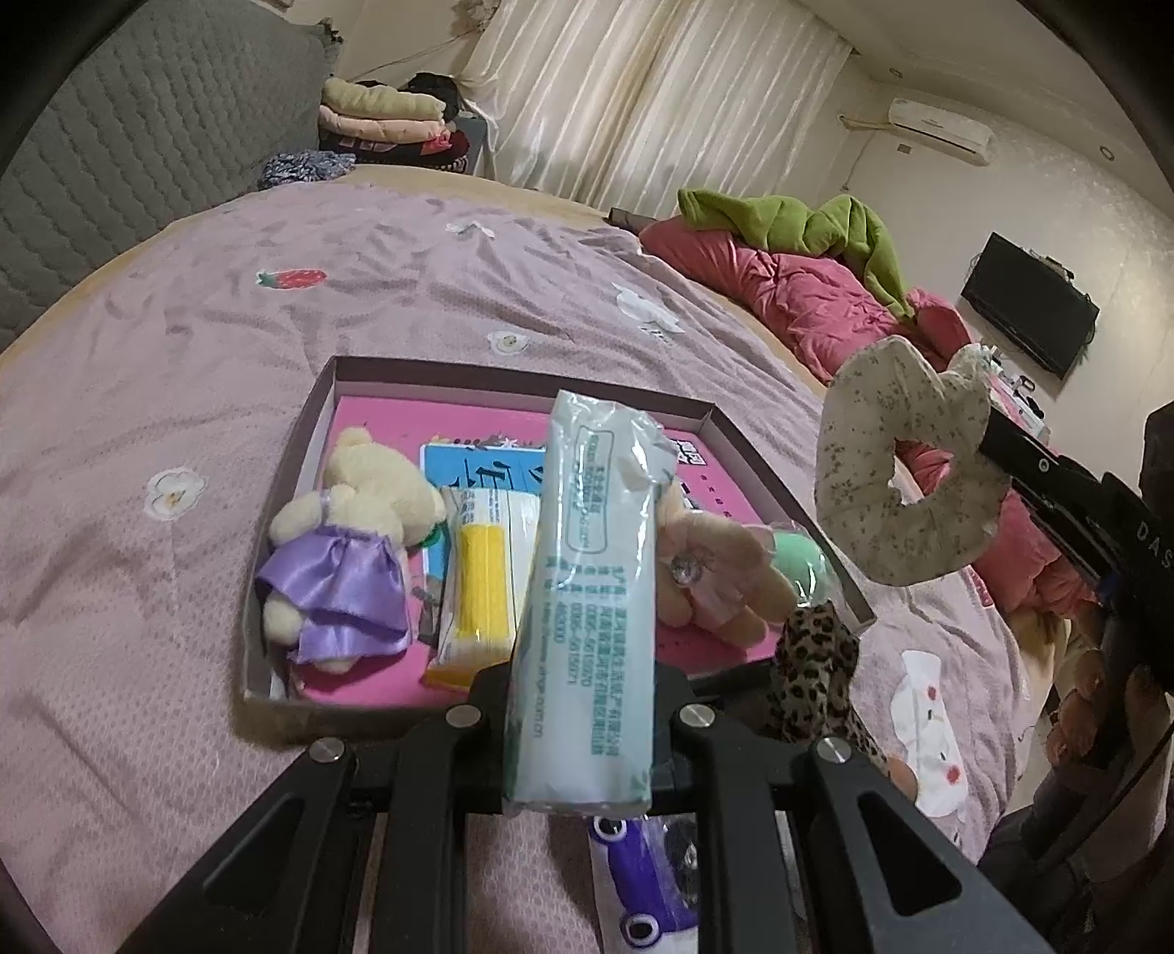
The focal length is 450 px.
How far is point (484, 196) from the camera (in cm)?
96.6
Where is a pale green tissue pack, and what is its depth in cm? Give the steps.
Location: (591, 610)
Edge pixels: (528, 599), (654, 609)
Size in the image = √((654 − 528)² + (609 − 599)²) = 126 px
Physical size ≈ 2.0 cm
Depth = focal length × physical size ÷ size in the image = 450 × 2.0 ÷ 126 = 7.1 cm
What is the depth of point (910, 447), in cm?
63.4
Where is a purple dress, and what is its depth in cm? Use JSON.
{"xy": [345, 542], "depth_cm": 14.5}
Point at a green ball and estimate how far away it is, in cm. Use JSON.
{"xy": [804, 566], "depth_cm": 22.3}
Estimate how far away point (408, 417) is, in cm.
26.7
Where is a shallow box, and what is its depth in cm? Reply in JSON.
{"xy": [514, 377], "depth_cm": 30.0}
